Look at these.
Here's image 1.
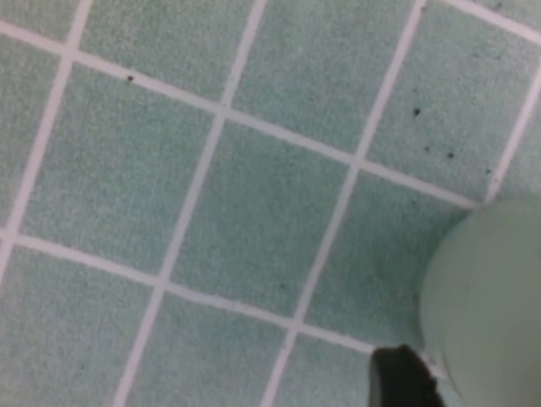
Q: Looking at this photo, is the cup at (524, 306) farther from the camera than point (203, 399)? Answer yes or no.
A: no
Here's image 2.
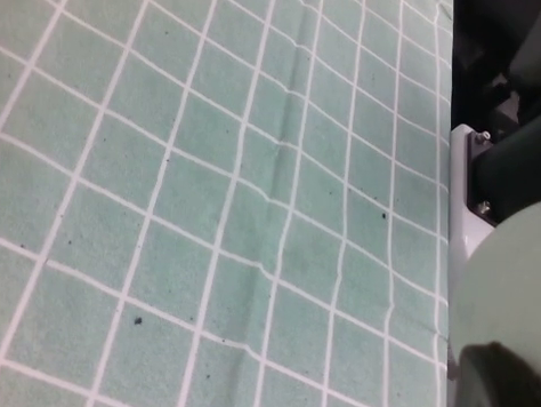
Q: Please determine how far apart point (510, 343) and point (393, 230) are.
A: 32.6 cm
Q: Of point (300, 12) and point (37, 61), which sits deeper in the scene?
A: point (300, 12)
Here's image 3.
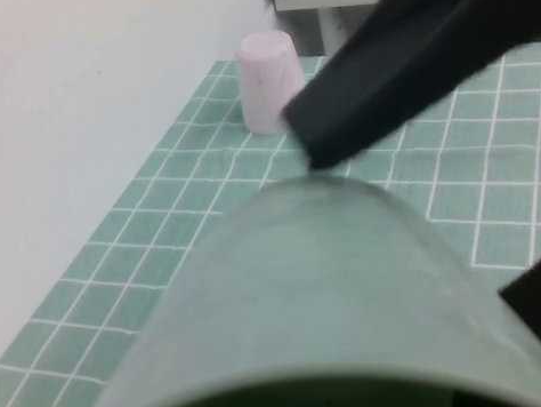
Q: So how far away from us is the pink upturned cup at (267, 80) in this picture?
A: 63.1 cm
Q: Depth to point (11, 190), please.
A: 51.4 cm
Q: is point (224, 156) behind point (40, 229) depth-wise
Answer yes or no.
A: yes
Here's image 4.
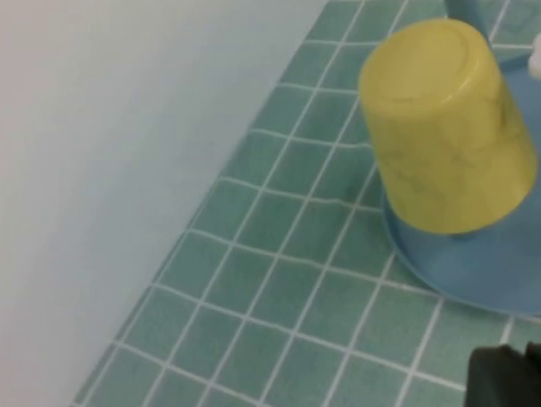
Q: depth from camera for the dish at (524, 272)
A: 37.3 cm
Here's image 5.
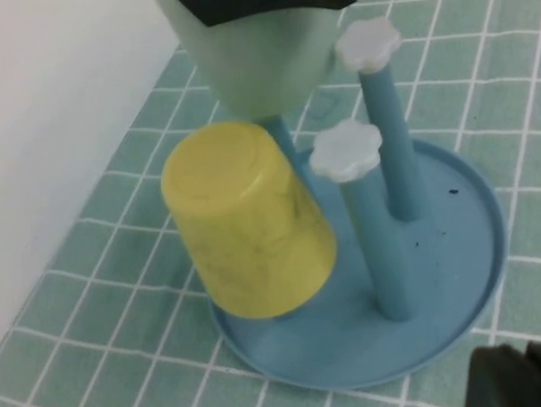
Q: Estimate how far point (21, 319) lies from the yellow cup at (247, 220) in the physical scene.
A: 24.8 cm
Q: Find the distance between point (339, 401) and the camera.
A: 36.8 cm
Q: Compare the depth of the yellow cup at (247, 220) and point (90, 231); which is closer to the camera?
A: the yellow cup at (247, 220)
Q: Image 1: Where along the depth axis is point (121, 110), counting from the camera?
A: 16.8 cm
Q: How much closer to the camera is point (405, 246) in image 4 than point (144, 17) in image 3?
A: 23.0 cm
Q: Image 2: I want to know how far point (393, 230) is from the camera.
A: 43.7 cm
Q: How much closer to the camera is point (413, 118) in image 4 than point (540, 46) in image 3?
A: 39.3 cm
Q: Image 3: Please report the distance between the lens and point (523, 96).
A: 63.1 cm
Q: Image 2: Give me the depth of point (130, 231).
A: 31.8 cm
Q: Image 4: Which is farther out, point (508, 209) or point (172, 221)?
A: point (172, 221)
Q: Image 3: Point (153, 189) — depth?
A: 64.6 cm
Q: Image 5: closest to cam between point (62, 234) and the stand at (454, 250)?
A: the stand at (454, 250)
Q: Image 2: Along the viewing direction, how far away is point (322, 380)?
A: 34.5 cm
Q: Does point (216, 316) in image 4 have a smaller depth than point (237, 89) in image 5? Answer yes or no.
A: no
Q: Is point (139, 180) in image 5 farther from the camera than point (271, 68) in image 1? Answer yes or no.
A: yes
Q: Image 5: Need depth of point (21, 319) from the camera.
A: 47.7 cm
